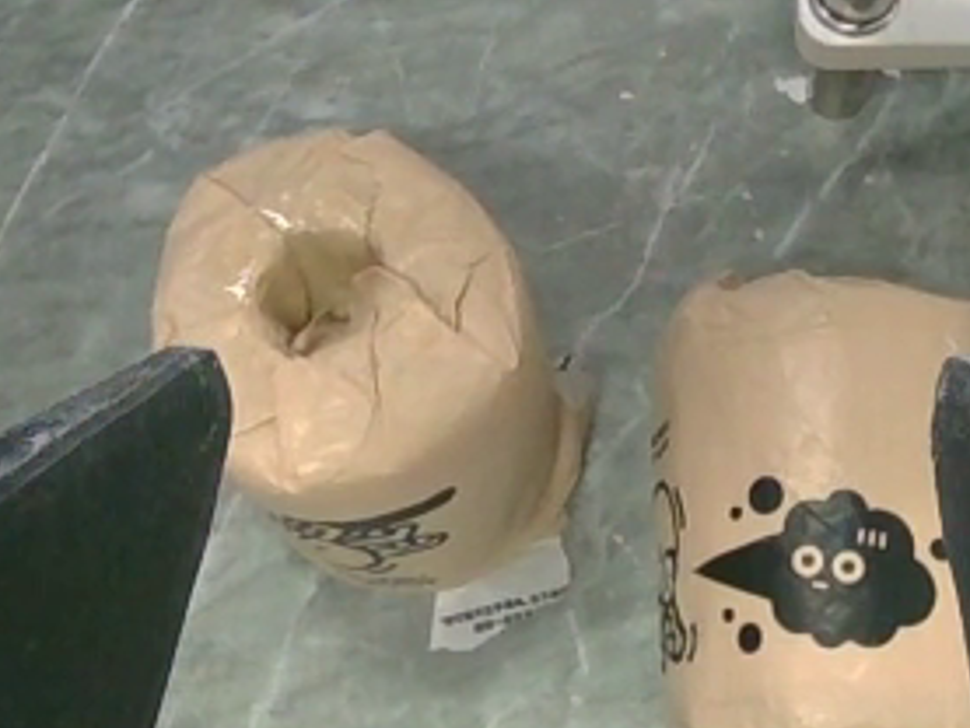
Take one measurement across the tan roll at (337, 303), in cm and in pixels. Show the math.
Actual size ≈ 14.8 cm
Edges: (252, 152), (488, 569)
Apparent size = √((488 - 252)² + (569 - 152)²) = 479 px
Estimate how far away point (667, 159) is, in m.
0.51
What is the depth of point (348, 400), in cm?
35.1
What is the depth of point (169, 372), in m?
0.14
